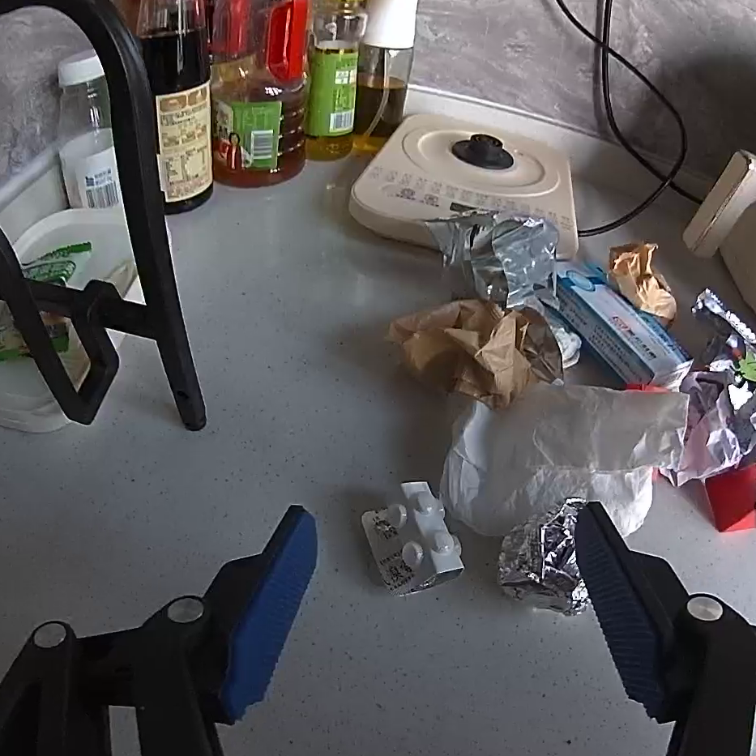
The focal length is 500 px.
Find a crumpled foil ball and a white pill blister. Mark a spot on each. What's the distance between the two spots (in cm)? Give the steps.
Crumpled foil ball: pixel (540, 557), depth ~ 18.1 cm
White pill blister: pixel (414, 540), depth ~ 19.2 cm
Difference in the image plane ~ 4.9 cm
Depth difference = 19.2 - 18.1 = 1.1 cm
Total distance = sqrt(difference in the image plane**2 + depth difference**2) = sqrt(4.9**2 + 1.1**2) = 5.0 cm
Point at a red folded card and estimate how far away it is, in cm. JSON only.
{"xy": [736, 500], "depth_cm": 23.8}
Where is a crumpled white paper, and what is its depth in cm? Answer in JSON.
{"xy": [556, 452], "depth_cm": 21.9}
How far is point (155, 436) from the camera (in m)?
0.216
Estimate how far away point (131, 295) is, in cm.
24.6
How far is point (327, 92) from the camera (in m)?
0.363
